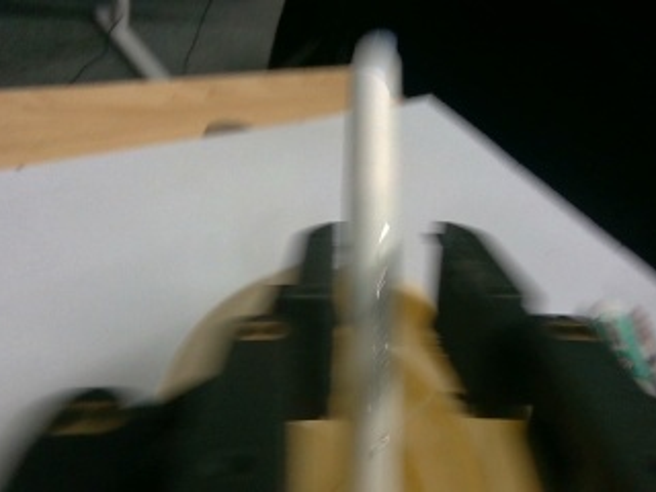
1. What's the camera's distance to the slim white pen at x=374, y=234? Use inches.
About 3.5 inches.
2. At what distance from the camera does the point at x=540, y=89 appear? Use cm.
About 71.8 centimeters.
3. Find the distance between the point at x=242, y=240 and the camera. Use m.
About 0.253 meters.
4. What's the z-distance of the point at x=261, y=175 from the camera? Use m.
About 0.299 meters.
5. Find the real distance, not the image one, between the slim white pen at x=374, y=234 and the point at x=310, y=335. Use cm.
About 2.5 centimeters.
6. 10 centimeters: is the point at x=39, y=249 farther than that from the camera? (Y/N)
Y.
